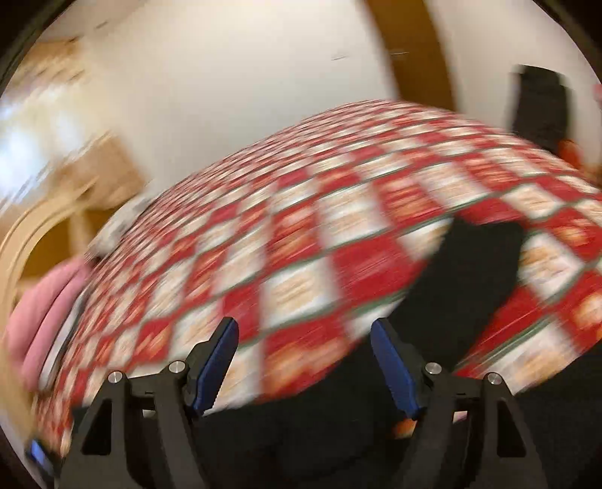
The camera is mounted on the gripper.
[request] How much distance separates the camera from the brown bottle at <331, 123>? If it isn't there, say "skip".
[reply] skip
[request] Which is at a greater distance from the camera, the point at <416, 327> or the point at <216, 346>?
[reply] the point at <416, 327>
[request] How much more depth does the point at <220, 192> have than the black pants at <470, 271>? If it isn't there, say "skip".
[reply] 19.6 inches
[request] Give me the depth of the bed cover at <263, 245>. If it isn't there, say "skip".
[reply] 14.8 inches
